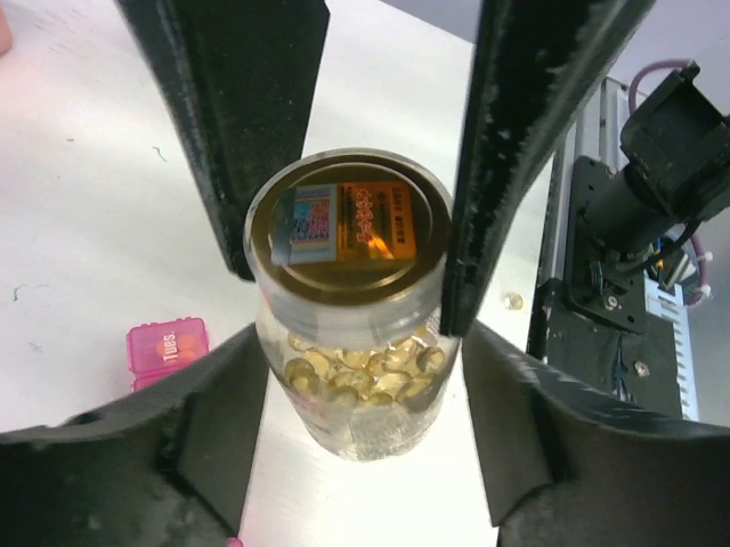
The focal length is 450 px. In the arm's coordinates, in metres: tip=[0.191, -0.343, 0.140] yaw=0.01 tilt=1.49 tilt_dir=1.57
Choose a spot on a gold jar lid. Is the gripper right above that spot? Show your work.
Gold jar lid: pixel (348, 227)
Going straight down, the gripper lands at: (314, 434)
Offset right in the image ≈ -0.019 m, ignoring height (the point only appears right of the landing spot because of the viewpoint)
Offset up in the image ≈ -0.019 m, ignoring height (the point only appears above the landing spot because of the viewpoint)
Image right, in the arm's axes = (cos(yaw), sin(yaw)) = (cos(0.01), sin(0.01)) = (1.000, 0.010)
Image up, in the arm's axes = (-sin(yaw), cos(yaw)) = (-0.010, 1.000)
Move = offset right × image right + offset up × image up = -0.019 × (1.000, 0.010) + (-0.019) × (-0.010, 1.000) = (-0.019, -0.019) m
Target = tip + move = (0.191, -0.343) + (-0.019, -0.019) = (0.172, -0.362) m
Length of the move = √((-0.019)² + (-0.019)²) = 0.027 m
Lined up (within 0.02 m)? 0.027 ≥ 0.02, so no
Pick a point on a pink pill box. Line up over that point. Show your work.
Pink pill box: pixel (161, 348)
Going straight down, the gripper lands at: (314, 434)
Offset right in the image ≈ -0.087 m
Offset up in the image ≈ 0.032 m
Image right, in the arm's axes = (cos(yaw), sin(yaw)) = (cos(0.01), sin(0.01)) = (1.000, 0.010)
Image up, in the arm's axes = (-sin(yaw), cos(yaw)) = (-0.010, 1.000)
Move = offset right × image right + offset up × image up = -0.087 × (1.000, 0.010) + 0.032 × (-0.010, 1.000) = (-0.087, 0.031) m
Target = tip + move = (0.191, -0.343) + (-0.087, 0.031) = (0.104, -0.312) m
Length of the move = √((-0.087)² + 0.031²) = 0.092 m
Lined up to begin with (within 0.02 m)? 0.092 ≥ 0.02, so no
